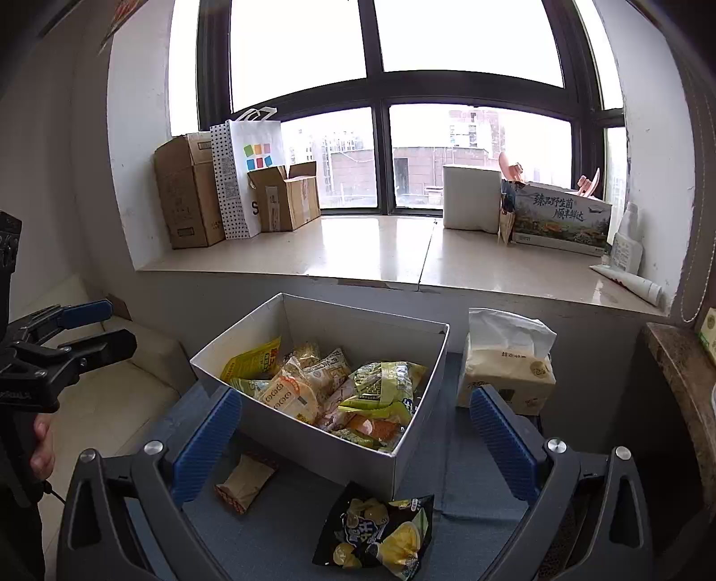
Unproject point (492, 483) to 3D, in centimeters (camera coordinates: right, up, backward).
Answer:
(17.0, -21.3, -25.3)

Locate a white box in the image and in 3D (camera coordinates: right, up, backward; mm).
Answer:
(340, 452), at (-11, -131, -228)

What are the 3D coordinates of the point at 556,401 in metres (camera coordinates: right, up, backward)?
(0.432, -0.196, -0.440)

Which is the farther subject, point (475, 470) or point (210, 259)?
point (210, 259)

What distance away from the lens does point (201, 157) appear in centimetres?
68.0

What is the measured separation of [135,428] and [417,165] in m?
1.313

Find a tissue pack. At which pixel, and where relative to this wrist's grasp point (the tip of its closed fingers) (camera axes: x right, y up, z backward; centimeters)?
(508, 369), offset (20.6, -4.4, -18.9)

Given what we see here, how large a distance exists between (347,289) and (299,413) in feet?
0.790

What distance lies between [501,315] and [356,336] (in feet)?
0.720

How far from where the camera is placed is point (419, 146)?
32.00 inches

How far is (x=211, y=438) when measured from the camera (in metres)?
0.080

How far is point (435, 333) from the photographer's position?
36.3 centimetres

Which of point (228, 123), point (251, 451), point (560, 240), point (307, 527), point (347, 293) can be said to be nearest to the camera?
point (307, 527)

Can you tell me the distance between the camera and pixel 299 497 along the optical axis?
0.883 feet

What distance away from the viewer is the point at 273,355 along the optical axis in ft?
1.380

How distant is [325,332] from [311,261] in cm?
18.7

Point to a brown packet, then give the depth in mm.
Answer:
[244, 485], 265 mm

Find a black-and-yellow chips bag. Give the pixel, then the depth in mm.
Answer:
[381, 532], 199 mm

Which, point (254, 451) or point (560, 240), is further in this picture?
point (560, 240)

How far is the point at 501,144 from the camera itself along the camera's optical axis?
2.326 ft

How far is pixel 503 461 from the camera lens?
0.242 ft
